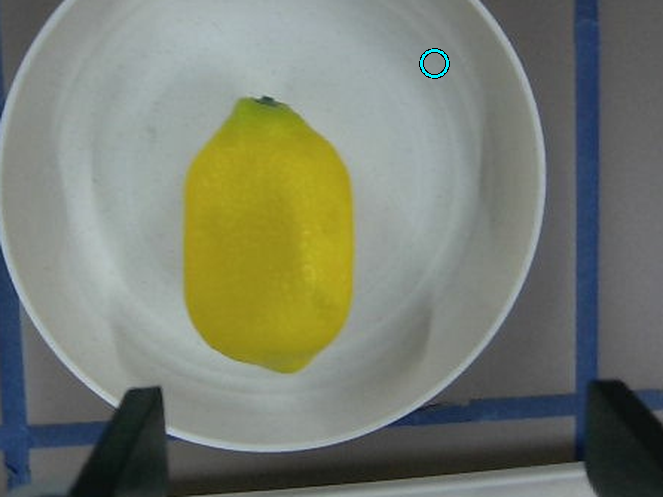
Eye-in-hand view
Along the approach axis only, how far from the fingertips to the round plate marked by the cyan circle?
11.5 cm
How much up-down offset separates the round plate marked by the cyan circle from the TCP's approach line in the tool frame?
up by 7.9 cm
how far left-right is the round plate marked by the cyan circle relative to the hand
right by 3.2 cm
